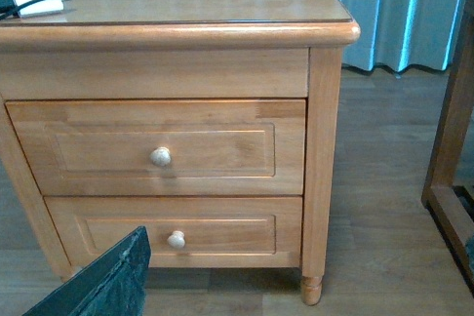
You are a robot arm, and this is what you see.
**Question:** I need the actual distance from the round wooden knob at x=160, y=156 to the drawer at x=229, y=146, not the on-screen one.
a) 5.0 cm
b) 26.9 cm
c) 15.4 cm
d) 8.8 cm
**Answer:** d)

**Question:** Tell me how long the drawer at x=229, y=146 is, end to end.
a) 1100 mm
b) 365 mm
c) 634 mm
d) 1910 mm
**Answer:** b)

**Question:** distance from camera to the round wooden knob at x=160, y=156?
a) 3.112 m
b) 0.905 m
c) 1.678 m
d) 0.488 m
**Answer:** d)

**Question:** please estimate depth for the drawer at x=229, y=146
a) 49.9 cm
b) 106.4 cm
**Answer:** a)

